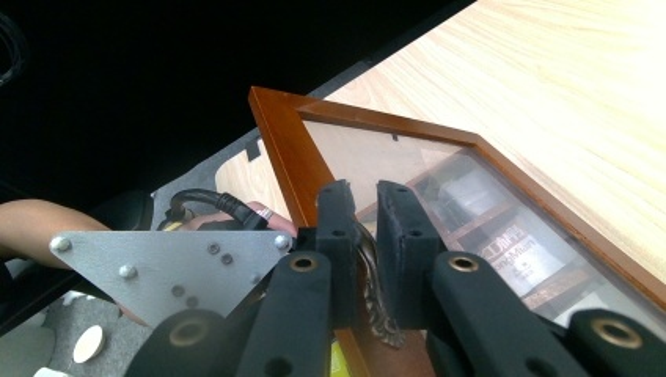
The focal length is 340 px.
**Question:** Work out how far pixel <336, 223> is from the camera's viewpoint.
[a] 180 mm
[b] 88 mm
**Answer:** [b] 88 mm

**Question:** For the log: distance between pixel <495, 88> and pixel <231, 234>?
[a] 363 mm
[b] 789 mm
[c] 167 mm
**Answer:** [a] 363 mm

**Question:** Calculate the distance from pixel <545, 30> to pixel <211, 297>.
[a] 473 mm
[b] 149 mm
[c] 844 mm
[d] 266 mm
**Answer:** [a] 473 mm

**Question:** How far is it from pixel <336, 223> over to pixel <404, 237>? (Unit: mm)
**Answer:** 18 mm

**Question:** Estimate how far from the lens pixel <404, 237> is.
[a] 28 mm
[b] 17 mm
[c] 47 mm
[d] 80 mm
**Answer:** [d] 80 mm

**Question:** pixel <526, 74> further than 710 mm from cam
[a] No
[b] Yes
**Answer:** [a] No

